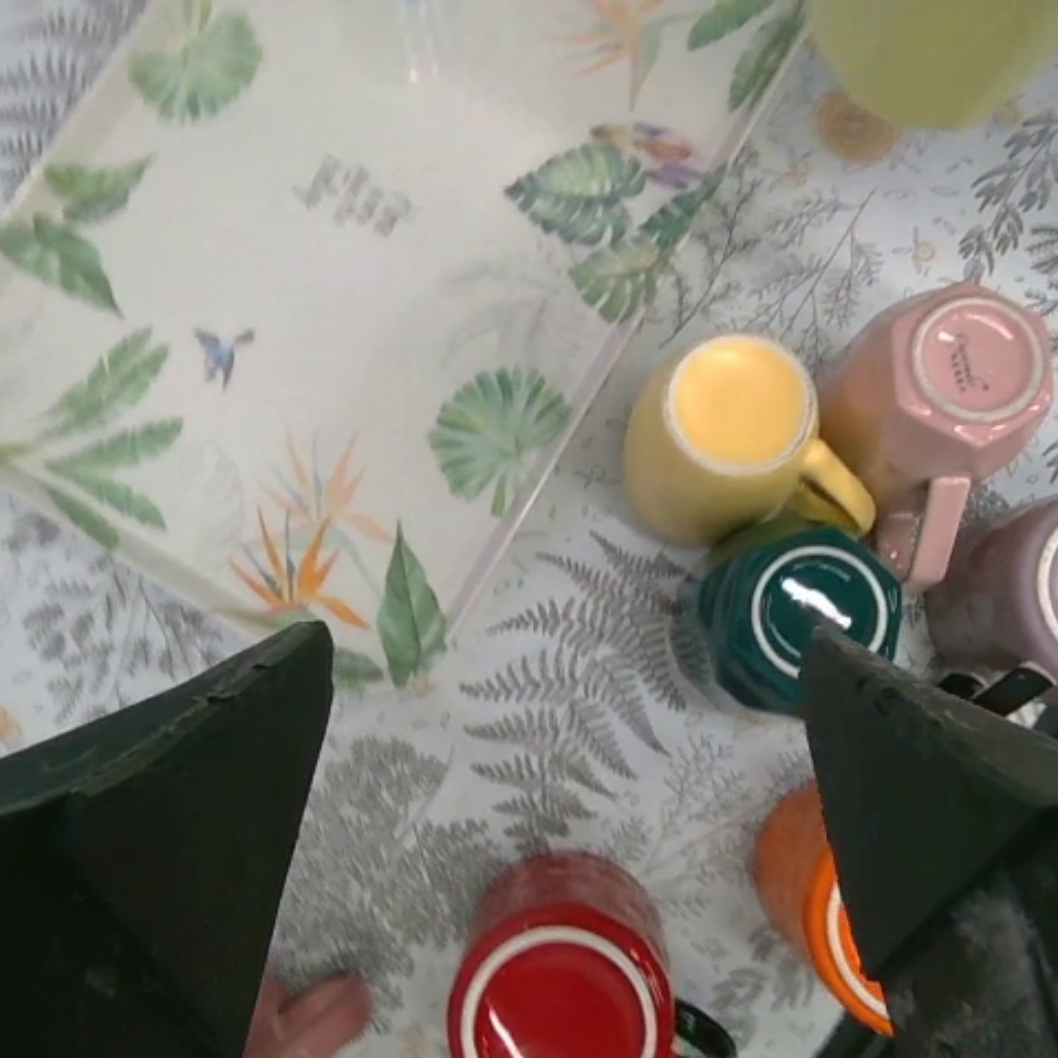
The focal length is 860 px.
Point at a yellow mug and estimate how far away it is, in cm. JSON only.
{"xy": [724, 450], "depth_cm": 31.4}
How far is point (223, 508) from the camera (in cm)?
41.6
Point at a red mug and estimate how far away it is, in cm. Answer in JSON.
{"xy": [560, 979], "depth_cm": 30.4}
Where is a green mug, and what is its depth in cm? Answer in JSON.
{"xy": [785, 571], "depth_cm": 29.6}
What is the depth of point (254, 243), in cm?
43.4
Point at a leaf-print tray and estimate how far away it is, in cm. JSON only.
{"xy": [292, 320], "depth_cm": 42.8}
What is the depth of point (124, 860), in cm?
8.1
